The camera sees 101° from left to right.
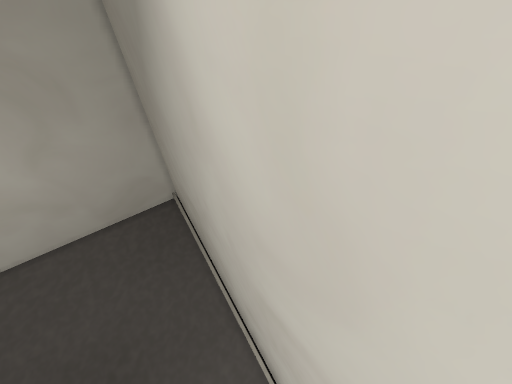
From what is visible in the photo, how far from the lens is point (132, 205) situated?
152.0 centimetres

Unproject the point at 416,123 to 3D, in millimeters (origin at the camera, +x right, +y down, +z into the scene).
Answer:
(63, -27, 82)

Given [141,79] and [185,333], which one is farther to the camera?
[185,333]

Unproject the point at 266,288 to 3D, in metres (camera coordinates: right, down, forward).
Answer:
(0.021, 0.191, 0.415)

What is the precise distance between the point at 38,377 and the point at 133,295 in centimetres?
52.1

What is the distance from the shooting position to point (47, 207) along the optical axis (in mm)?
1159

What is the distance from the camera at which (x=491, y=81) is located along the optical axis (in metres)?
0.06

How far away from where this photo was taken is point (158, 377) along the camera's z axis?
3.701 feet

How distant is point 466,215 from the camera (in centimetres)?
8.0

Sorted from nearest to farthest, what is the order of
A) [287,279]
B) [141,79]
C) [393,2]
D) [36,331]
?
[393,2] < [287,279] < [141,79] < [36,331]

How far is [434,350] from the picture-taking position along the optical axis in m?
0.12

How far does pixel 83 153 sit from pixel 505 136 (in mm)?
1370

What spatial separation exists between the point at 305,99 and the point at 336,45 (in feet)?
0.11

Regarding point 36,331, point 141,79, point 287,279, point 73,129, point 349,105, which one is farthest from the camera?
point 36,331

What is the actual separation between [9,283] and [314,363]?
1.89 metres

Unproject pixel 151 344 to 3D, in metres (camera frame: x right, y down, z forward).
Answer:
(-0.597, 0.871, 1.200)

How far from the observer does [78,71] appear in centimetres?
80.5

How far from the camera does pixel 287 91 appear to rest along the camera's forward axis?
0.443 ft

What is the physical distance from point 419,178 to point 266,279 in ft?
1.12

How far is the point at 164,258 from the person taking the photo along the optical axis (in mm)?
1462

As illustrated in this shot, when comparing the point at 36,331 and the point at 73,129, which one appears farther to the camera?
the point at 36,331

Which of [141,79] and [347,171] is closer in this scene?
[347,171]

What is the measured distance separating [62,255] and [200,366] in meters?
1.15
